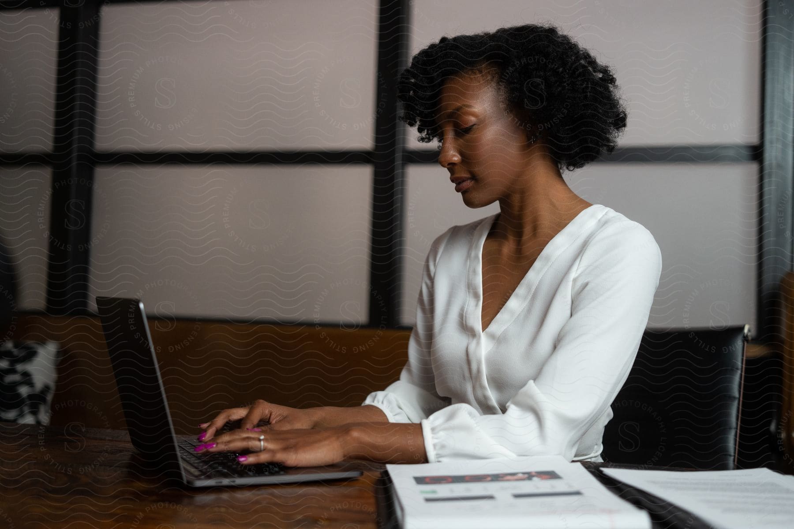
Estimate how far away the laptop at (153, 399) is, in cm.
68.7
